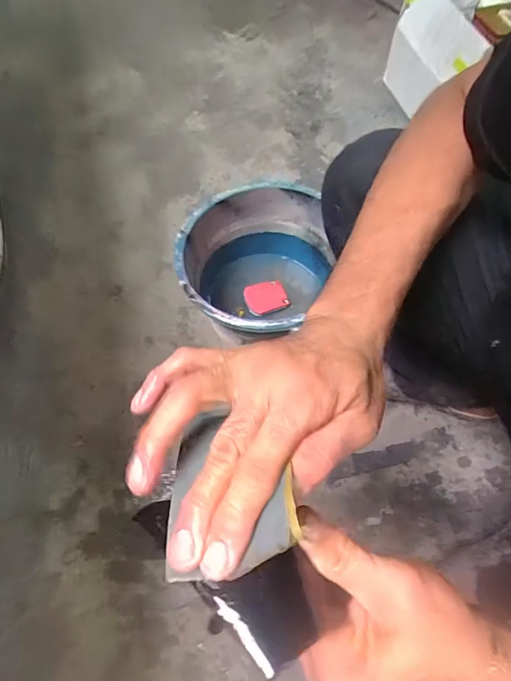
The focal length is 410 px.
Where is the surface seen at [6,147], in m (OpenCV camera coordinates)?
(-0.618, -0.478, 1.015)

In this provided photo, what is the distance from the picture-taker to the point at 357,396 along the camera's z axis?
0.232m

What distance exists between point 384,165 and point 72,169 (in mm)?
853

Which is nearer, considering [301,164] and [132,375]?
[132,375]

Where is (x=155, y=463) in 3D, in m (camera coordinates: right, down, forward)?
(-0.052, 0.064, 0.212)

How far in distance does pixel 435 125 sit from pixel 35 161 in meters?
0.972

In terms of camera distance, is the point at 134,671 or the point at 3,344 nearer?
the point at 134,671

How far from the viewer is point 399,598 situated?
0.216 meters

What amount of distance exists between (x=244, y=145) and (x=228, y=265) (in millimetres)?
478

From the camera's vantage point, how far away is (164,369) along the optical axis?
0.251m

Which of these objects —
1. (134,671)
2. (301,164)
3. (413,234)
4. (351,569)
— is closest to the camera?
(351,569)

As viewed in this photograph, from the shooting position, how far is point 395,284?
0.942 ft

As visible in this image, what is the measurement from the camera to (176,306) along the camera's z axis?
832mm

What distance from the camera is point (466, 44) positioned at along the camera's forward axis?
2.765ft

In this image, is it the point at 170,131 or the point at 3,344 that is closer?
the point at 3,344

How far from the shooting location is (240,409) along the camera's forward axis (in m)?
0.222

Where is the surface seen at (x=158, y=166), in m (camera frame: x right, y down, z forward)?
(-0.239, -0.431, 1.013)

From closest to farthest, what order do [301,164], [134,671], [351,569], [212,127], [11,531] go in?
1. [351,569]
2. [134,671]
3. [11,531]
4. [301,164]
5. [212,127]

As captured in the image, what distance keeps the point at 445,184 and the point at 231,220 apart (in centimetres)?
42.9

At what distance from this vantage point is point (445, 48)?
834 mm

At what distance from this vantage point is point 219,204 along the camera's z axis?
65.2cm

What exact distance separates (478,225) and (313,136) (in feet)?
2.656

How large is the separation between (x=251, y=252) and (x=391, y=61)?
2.520ft
